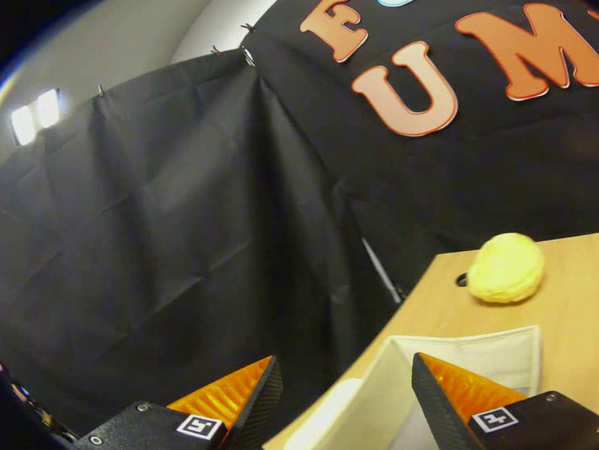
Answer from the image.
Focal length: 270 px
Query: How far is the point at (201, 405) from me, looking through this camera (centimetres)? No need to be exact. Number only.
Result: 8
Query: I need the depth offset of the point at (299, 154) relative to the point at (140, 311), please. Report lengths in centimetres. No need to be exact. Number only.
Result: 29
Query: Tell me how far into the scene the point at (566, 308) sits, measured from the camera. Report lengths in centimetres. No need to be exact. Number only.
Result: 27
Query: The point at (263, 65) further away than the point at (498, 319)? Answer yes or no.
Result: yes
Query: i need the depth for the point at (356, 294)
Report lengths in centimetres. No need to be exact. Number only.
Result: 98
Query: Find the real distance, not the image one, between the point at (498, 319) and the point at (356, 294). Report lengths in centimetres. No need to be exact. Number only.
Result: 64
